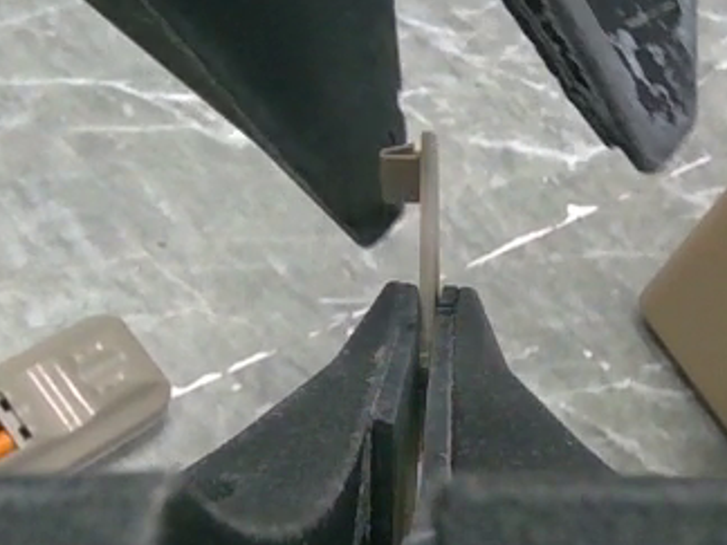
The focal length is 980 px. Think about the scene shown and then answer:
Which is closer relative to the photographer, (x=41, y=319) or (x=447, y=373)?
(x=447, y=373)

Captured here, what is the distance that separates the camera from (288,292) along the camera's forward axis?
45.6cm

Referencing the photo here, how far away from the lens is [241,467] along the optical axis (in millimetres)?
83

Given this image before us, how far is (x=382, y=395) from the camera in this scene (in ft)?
0.329

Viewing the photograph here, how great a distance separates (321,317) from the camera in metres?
0.454

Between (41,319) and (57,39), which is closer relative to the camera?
(41,319)

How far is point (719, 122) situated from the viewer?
625mm

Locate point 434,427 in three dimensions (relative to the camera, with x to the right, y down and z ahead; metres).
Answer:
(0.007, 0.014, 0.092)

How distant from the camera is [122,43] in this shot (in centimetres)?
50.8

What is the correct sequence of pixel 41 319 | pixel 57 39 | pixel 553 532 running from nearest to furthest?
pixel 553 532 < pixel 41 319 < pixel 57 39

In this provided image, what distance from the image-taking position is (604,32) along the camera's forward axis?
11.2 centimetres

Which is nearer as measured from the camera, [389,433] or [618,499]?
[618,499]

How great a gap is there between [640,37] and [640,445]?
38.3cm

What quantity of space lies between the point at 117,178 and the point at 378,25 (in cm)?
29.5

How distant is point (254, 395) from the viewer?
42.4 centimetres

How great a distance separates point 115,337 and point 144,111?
0.138 meters

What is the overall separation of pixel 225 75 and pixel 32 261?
0.911ft

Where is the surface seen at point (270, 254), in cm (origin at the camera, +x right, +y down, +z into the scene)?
(-4.2, -0.9, 46.4)

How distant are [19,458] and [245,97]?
9.08 inches

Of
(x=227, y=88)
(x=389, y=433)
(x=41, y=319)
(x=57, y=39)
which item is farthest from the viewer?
(x=57, y=39)

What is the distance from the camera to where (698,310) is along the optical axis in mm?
462

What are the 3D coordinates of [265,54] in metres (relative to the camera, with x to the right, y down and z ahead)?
(-0.018, -0.040, 0.180)

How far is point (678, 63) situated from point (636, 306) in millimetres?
412
